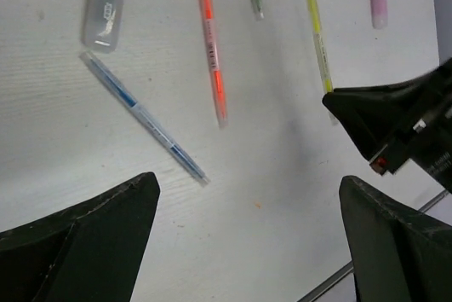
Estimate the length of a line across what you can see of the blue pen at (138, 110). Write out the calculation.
True size ≈ 15.5 cm
Endpoints: (83, 52), (206, 183)
Size in the image = √((206 − 83)² + (183 − 52)²) = 180 px
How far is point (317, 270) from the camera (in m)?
0.43
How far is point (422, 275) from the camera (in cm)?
7.3
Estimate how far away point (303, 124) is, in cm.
40.4
